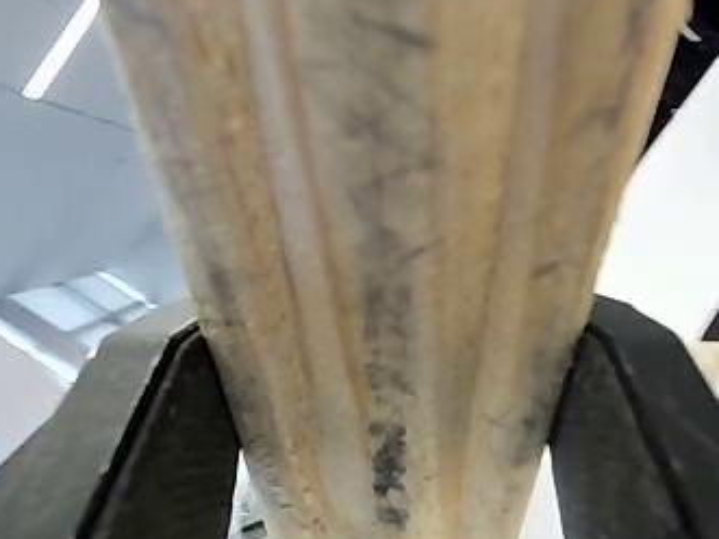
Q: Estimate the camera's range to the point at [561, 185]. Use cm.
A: 6.0 cm.
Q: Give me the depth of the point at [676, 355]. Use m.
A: 0.070 m.
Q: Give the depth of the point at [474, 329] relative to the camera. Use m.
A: 0.070 m.
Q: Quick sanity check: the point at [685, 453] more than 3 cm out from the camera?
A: Yep.
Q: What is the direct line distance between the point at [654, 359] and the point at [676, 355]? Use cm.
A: 0.3 cm.
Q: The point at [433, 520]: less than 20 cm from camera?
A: Yep.
